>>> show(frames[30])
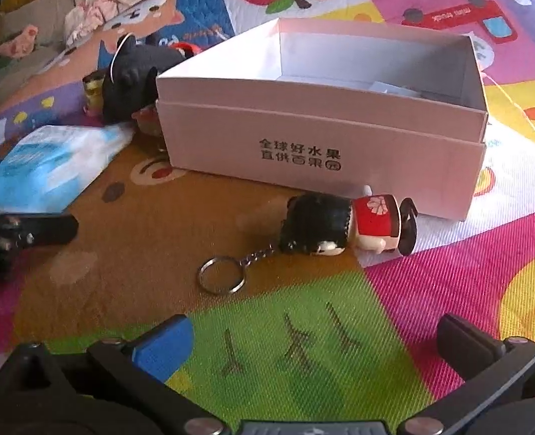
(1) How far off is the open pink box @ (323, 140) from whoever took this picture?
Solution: Roughly 19.4 centimeters
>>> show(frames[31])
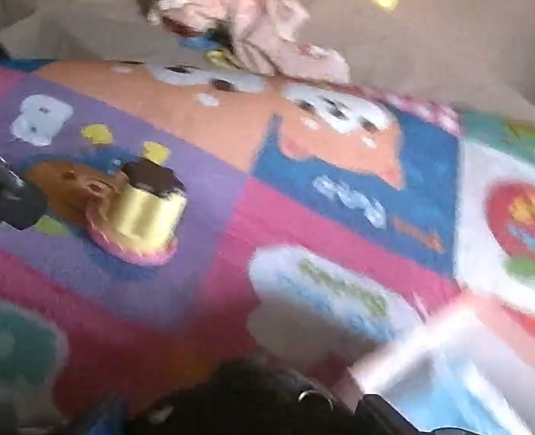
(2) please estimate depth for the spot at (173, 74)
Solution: Roughly 48.7 centimeters
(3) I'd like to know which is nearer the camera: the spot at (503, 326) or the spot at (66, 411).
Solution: The spot at (66, 411)
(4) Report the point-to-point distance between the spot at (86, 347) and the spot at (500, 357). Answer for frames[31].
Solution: Roughly 25.0 centimeters
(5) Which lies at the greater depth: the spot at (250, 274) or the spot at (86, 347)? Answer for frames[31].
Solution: The spot at (250, 274)
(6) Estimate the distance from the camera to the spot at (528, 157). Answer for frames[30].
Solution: Roughly 22.6 centimeters
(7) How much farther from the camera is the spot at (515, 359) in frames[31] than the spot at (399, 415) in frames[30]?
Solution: 21.1 centimeters
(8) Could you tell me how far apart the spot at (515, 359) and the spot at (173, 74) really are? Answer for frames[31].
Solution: Roughly 35.9 centimeters
